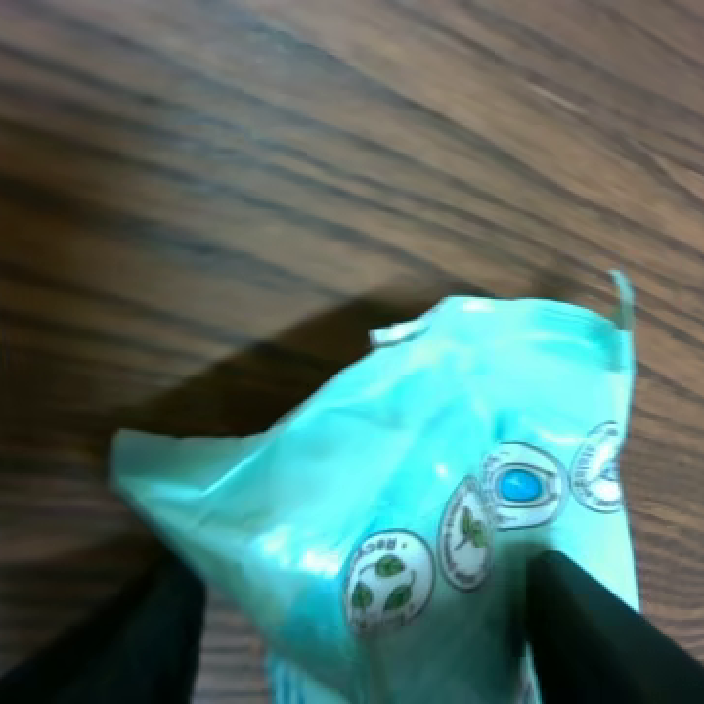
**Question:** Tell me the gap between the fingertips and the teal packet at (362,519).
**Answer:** Around 20mm to the teal packet at (362,519).

